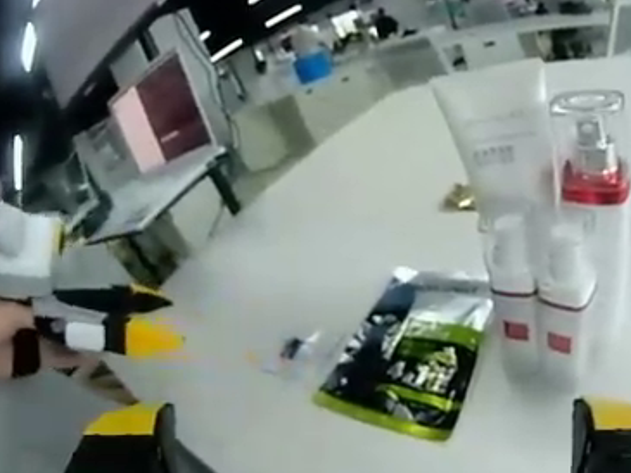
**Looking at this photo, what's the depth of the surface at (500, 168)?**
17.5 centimetres

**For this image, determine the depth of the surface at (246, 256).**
56.7 centimetres

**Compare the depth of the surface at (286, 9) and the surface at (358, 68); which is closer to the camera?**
the surface at (358, 68)

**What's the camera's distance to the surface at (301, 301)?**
39.8 centimetres

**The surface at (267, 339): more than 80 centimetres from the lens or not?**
no

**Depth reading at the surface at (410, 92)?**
109.8 centimetres

